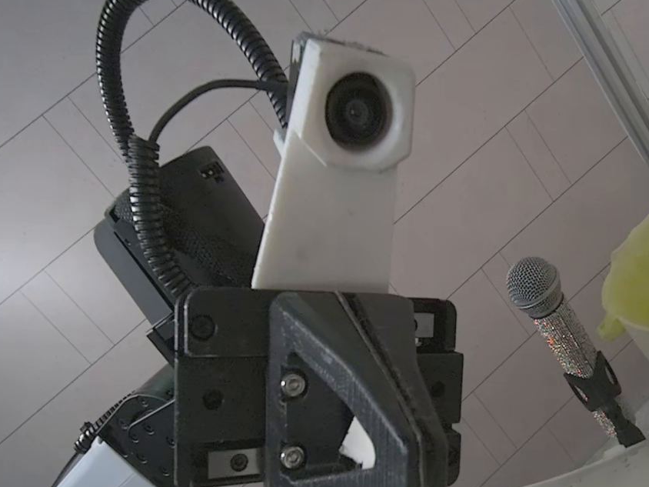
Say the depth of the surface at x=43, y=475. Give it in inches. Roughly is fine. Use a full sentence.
The camera is separated from the surface at x=43, y=475 by 30 inches.
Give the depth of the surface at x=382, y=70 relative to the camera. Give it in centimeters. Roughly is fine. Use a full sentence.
Measured from the camera, the surface at x=382, y=70 is 19 centimeters away.
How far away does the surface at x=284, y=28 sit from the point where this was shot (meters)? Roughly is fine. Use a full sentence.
The depth of the surface at x=284, y=28 is 0.76 meters.
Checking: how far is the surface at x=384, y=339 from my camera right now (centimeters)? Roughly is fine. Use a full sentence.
In camera coordinates, the surface at x=384, y=339 has a depth of 16 centimeters.
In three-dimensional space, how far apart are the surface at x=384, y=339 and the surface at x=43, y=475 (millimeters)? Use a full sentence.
The distance separating the surface at x=384, y=339 and the surface at x=43, y=475 is roughly 754 millimeters.
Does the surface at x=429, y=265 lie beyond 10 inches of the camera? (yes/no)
Yes.
